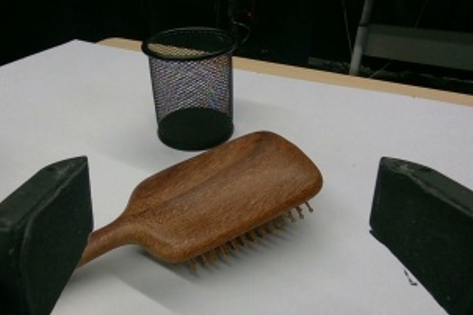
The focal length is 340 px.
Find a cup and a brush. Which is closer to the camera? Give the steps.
Cup: pixel (180, 96), depth ~ 30.8 cm
Brush: pixel (215, 202), depth ~ 21.5 cm
Comparison: 21.5 < 30.8
Closer to the camera: brush
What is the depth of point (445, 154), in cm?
31.6
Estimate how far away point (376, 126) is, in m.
0.36
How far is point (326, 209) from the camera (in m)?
0.27
